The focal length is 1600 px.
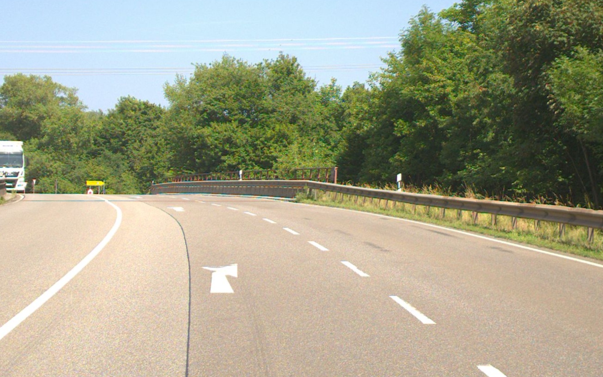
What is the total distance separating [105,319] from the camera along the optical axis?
14.4 m

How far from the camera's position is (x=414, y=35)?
62.9m

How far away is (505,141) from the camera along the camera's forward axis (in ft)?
182

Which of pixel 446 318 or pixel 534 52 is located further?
pixel 534 52

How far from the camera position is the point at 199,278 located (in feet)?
64.3

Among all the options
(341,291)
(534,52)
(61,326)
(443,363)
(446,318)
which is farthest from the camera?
(534,52)

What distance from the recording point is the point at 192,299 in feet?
54.9

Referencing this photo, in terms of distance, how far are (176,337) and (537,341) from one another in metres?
2.98

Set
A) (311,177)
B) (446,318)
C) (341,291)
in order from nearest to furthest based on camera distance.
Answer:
(446,318) → (341,291) → (311,177)

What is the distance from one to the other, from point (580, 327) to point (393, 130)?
171 feet

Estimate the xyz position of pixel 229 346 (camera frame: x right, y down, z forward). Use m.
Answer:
(-0.57, 1.24, 12.68)

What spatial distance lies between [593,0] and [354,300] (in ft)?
97.1

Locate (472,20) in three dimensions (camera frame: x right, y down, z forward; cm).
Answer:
(753, -735, 7060)

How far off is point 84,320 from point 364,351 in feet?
10.4

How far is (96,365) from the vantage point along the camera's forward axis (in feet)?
37.5

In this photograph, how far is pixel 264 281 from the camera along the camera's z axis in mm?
19171

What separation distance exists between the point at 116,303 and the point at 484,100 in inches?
1448

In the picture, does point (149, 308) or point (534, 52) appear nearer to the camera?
point (149, 308)

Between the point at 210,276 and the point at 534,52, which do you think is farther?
the point at 534,52

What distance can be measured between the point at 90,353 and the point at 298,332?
90.5 inches

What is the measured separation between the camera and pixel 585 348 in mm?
12849

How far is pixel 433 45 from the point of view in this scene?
62.7 meters

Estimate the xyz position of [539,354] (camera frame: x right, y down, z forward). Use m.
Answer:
(1.82, 1.26, 12.26)
